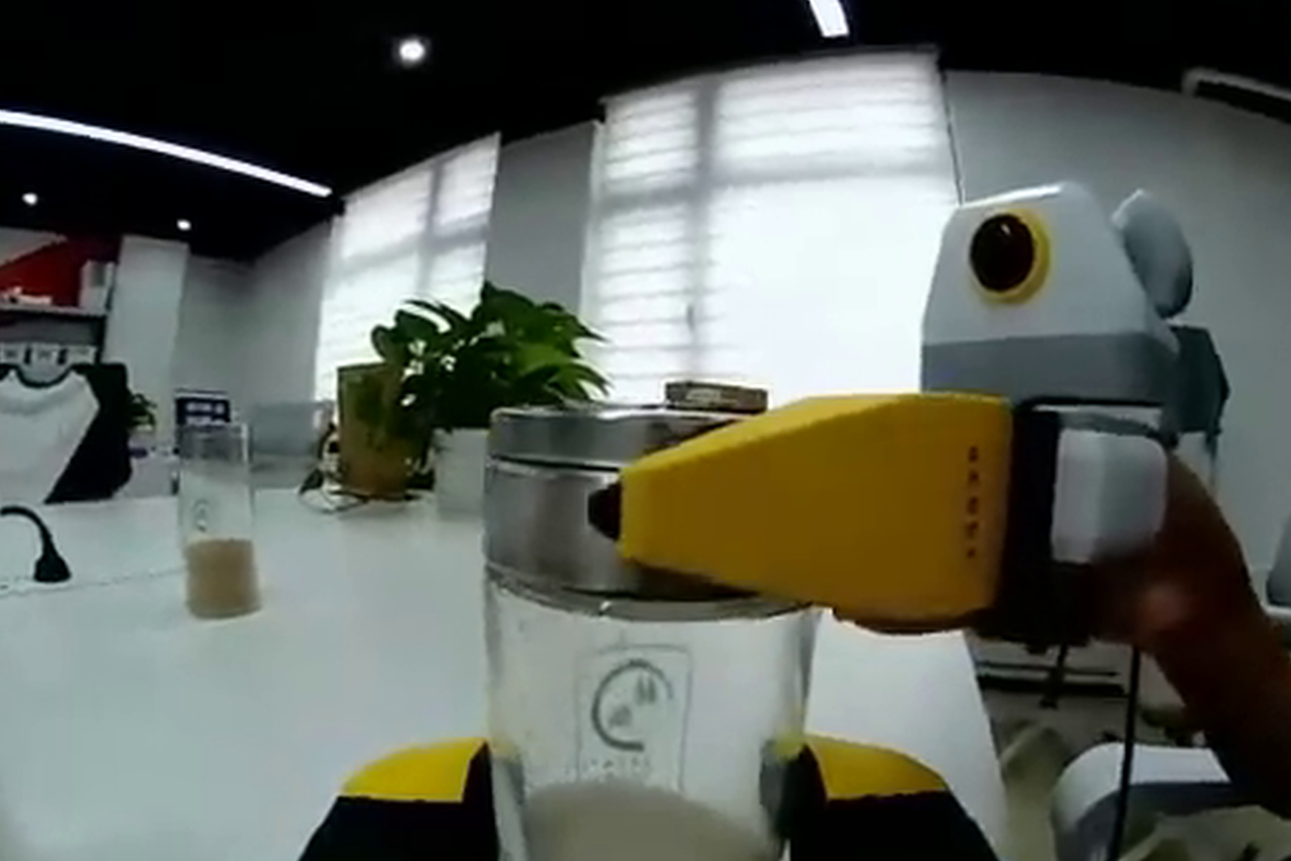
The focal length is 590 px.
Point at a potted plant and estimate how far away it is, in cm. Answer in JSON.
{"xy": [451, 370], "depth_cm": 86.3}
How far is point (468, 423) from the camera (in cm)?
87.4
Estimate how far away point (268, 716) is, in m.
0.202
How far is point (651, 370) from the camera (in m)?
2.626
